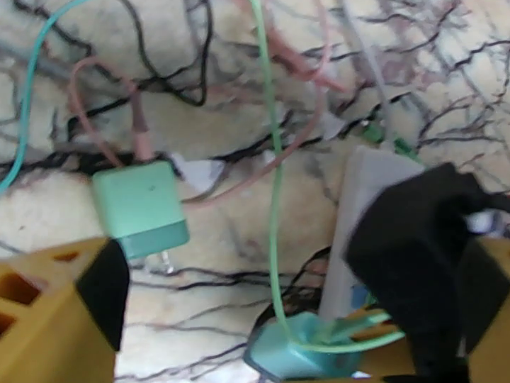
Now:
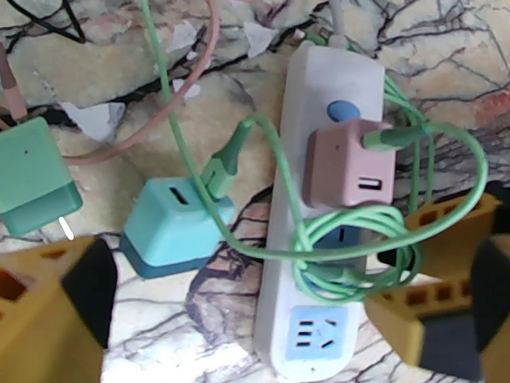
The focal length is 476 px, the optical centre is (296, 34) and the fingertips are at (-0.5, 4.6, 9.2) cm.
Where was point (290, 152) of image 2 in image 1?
[348, 221]
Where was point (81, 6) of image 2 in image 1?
[193, 73]
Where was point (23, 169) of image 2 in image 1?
[145, 202]
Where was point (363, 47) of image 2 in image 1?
[408, 144]
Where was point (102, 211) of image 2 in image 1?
[194, 249]
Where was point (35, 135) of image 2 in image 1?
[162, 175]
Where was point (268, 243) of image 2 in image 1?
[323, 293]
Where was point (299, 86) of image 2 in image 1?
[359, 169]
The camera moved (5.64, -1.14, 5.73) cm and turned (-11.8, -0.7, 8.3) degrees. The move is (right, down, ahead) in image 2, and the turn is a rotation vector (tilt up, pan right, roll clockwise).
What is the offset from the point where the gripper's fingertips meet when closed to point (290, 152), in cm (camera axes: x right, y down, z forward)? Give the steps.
In image 1: (348, 221)
Lens distortion: too large to triangulate
Depth by eye: about 24.1 cm
Right of the camera = (x - centre x) * depth / focal length = (290 - 296) * 24.1 / 476 = -0.3 cm
Down from the camera = (y - centre y) * depth / focal length = (152 - 34) * 24.1 / 476 = 6.0 cm
From the fingertips = (right, down, depth) - fingertips = (-0.3, 6.0, 24.1) - (-0.5, 4.6, 9.2) = (0.2, 1.4, 14.9) cm
Between the fingers? no
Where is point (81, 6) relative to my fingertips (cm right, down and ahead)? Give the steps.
In image 1: (193, 73)
Lens distortion: too large to triangulate
Depth by eye: about 23.7 cm
Right of the camera: about -11.6 cm
Down from the camera: about -1.5 cm
From the fingertips = (right, down, depth) - fingertips = (-11.6, -1.5, 23.7) - (-0.5, 4.6, 9.2) = (-11.1, -6.1, 14.5) cm
Between the fingers? no
